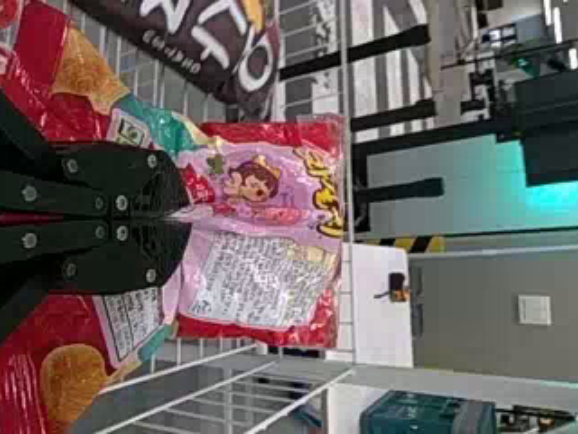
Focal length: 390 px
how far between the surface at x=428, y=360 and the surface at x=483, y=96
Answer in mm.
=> approx. 7373 millimeters
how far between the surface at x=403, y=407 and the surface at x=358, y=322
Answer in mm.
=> approx. 218 millimeters
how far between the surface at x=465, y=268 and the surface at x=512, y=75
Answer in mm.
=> approx. 7179 millimeters
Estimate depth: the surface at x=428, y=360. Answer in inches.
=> approx. 72.3 inches
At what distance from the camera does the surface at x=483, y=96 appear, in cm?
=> approx. 764.5 centimeters
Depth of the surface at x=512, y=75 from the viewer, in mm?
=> approx. 7279 millimeters
